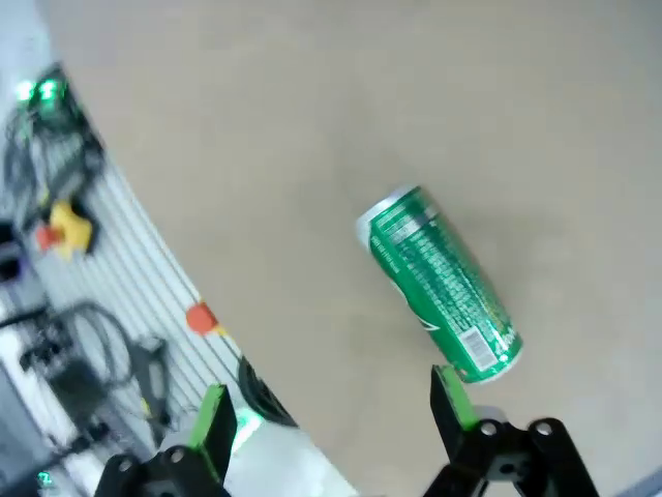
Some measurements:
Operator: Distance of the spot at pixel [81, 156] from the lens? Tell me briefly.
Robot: Measured from the camera, the spot at pixel [81, 156] is 478 mm away.
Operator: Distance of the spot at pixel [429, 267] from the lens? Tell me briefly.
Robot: Measured from the camera, the spot at pixel [429, 267] is 218 mm away.
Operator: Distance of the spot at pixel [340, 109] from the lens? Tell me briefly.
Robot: Measured from the camera, the spot at pixel [340, 109] is 260 mm away.
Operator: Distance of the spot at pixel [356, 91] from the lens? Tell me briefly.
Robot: Measured from the camera, the spot at pixel [356, 91] is 253 mm away.
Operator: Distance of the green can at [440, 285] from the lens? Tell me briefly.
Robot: Measured from the camera, the green can at [440, 285] is 218 mm away.
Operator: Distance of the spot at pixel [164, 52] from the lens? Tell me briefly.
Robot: Measured from the camera, the spot at pixel [164, 52] is 291 mm away.
